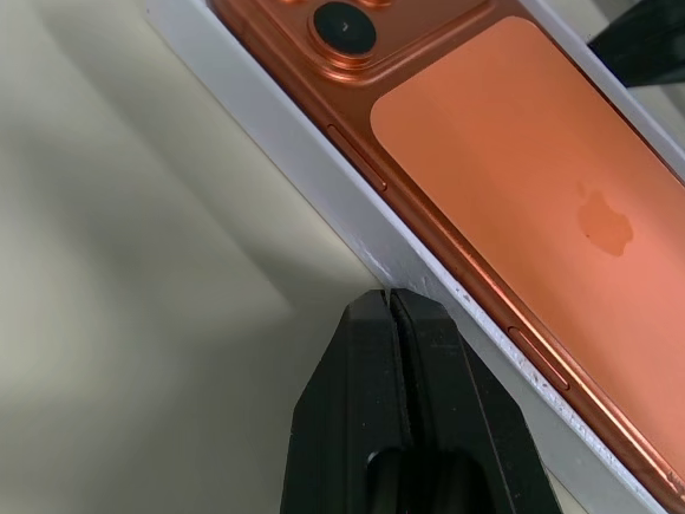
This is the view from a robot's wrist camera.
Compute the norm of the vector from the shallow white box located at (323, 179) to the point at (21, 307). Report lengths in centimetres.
6.0 centimeters
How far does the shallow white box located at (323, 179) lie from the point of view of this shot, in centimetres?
9.6 centimeters
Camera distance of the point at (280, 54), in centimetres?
9.1 centimeters
